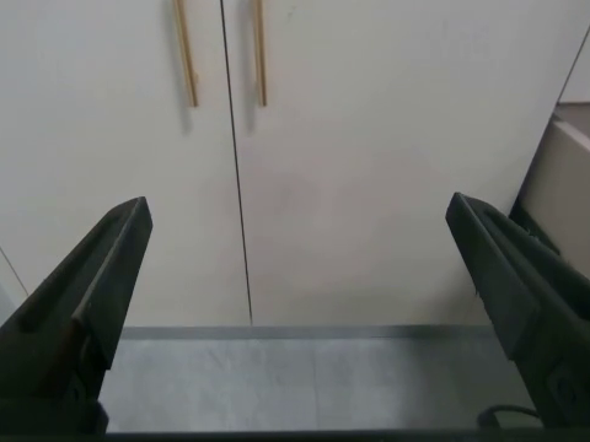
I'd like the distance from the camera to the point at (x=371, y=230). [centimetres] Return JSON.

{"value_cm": 63.7}

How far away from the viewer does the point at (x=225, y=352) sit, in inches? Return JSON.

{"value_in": 33.4}

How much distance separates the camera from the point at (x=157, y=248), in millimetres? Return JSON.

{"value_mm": 634}

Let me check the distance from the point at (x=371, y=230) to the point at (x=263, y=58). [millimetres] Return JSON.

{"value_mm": 317}

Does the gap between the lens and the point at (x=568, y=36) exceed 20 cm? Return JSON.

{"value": true}

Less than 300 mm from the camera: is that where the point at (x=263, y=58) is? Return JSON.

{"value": false}

